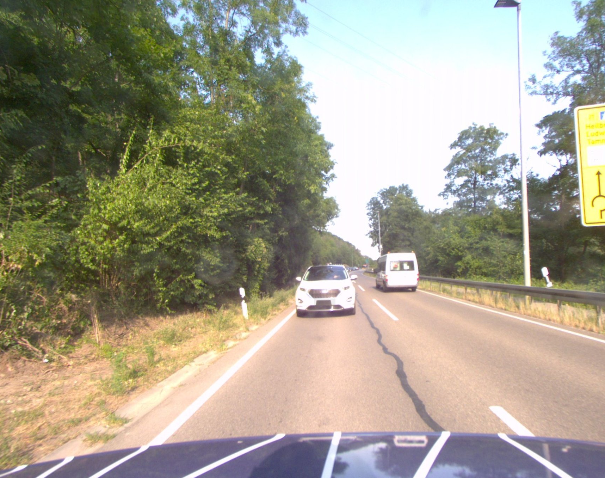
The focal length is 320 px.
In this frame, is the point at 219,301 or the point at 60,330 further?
the point at 219,301

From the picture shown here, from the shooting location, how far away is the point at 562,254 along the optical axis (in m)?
29.7

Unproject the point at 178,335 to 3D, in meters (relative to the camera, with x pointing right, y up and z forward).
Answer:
(-2.63, -2.09, 7.07)

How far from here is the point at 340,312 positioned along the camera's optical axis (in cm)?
954

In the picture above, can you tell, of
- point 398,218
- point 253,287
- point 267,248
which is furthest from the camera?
point 398,218

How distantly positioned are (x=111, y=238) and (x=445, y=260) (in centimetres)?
2739

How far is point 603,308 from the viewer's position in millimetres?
6285

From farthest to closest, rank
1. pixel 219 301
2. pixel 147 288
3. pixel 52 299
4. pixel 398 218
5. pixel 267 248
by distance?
pixel 398 218 → pixel 267 248 → pixel 219 301 → pixel 147 288 → pixel 52 299

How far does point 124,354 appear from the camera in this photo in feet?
20.9

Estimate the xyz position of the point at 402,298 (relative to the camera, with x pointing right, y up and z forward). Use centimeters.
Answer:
(523, -304, 1583)

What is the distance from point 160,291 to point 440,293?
1466cm

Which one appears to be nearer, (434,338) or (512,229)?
(434,338)

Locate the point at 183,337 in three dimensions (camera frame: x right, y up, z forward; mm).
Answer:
(-2839, -2420, 7973)

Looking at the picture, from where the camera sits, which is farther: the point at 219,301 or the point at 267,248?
the point at 267,248

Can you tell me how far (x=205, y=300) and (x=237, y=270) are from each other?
2.89 m

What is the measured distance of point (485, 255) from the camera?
2375 centimetres

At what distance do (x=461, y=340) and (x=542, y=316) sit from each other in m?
4.01

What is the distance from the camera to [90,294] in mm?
7157

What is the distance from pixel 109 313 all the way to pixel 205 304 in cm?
312

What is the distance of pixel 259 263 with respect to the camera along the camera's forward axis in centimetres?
1433

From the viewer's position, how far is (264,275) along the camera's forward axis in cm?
1560

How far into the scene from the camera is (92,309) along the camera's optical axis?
22.8ft

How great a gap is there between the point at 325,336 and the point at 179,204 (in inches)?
190
